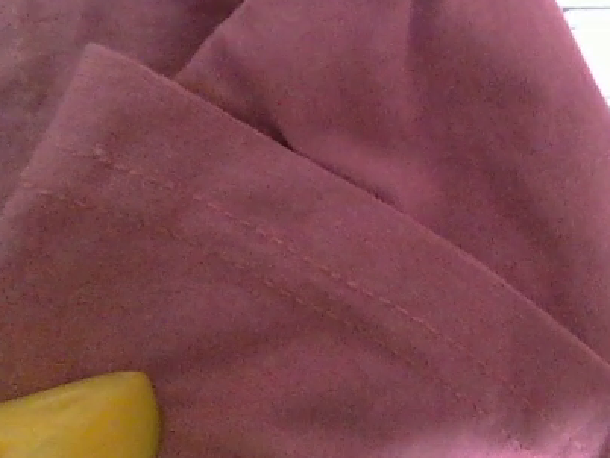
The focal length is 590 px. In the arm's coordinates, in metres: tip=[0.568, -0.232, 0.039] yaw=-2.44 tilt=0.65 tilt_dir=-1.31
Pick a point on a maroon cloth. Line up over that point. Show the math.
Maroon cloth: at (290, 158)
Where the gripper would land: (394, 388)
Offset right in the picture ~ -0.017 m
Offset up in the picture ~ 0.038 m
Picture right, in the arm's axes = (cos(yaw), sin(yaw)) = (cos(-2.44), sin(-2.44)) = (-0.764, -0.645)
Picture up, in the arm's axes = (-sin(yaw), cos(yaw)) = (0.645, -0.764)
Move = offset right * picture right + offset up * picture up = -0.017 * (-0.764, -0.645) + 0.038 * (0.645, -0.764) = (0.037, -0.018) m
Goal = tip + move = (0.568, -0.232) + (0.037, -0.018) = (0.605, -0.250) m
Length of the move = sqrt(0.037**2 + (-0.018)**2) = 0.041 m
Lined up before moving (within 0.02 m)? 0.041 >= 0.02, so no
